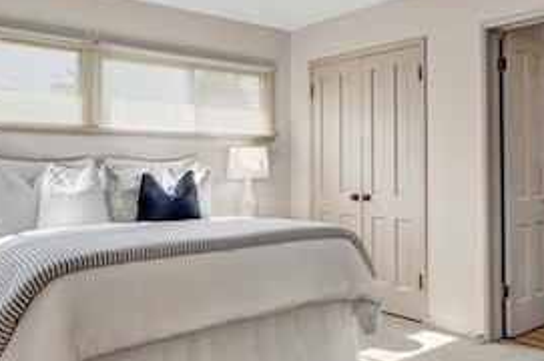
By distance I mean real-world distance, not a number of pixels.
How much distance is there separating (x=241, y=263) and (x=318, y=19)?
282cm

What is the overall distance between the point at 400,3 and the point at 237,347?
2825 millimetres

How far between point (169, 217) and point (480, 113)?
7.00ft

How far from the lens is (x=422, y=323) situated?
3.95 meters

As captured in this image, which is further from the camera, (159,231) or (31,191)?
(31,191)

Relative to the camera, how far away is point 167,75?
14.3 ft

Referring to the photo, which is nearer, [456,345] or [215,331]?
[215,331]

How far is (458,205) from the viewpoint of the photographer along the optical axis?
371 cm

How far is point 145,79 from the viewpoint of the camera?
4242 millimetres

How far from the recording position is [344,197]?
4.60 metres

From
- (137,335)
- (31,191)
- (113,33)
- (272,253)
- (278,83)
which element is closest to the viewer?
(137,335)

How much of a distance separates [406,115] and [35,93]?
8.51ft

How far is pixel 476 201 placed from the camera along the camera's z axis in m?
3.59

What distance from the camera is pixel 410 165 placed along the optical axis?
13.3 feet

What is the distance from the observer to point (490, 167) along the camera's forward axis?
354cm

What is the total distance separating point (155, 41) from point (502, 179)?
9.04 ft

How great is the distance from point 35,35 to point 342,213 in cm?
264

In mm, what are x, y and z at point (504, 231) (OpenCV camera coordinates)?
(1586, 344, 3625)

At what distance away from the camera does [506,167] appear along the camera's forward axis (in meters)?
3.63

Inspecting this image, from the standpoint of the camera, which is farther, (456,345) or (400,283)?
(400,283)

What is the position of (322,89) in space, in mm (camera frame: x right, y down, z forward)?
(455, -799, 4770)

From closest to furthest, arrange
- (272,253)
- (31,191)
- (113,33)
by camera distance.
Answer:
(272,253) < (31,191) < (113,33)

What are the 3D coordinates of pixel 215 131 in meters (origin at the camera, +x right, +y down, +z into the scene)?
(-0.45, -0.41, 4.61)
